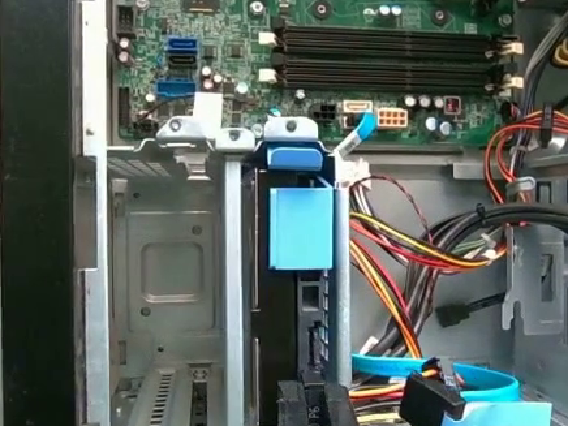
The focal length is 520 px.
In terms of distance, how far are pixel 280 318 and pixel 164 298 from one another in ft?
0.521

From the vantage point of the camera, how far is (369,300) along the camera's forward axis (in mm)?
327

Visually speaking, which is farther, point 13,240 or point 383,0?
point 383,0

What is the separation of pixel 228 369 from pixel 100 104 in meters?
0.090

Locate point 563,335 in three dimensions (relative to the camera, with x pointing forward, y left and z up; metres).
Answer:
(0.288, -0.156, -0.068)

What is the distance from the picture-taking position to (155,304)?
1.011ft

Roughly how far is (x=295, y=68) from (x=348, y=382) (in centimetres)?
18.7

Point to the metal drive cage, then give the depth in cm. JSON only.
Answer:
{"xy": [166, 282], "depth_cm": 30.9}

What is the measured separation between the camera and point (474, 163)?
1.084 feet

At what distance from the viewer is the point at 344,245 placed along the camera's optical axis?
17.3 centimetres

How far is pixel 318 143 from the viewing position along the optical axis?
0.540 ft

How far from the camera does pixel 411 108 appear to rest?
1.025 feet

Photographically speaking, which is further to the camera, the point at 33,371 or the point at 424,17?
the point at 424,17

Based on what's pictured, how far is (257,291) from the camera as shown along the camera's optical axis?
16.7 cm

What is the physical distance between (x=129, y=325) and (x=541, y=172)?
0.843 ft

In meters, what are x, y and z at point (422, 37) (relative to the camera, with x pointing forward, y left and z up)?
(0.310, -0.084, 0.106)

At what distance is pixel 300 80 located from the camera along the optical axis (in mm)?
298

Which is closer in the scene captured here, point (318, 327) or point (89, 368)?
point (89, 368)

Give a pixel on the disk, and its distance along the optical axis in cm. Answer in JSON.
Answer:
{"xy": [301, 282], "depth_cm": 16.8}
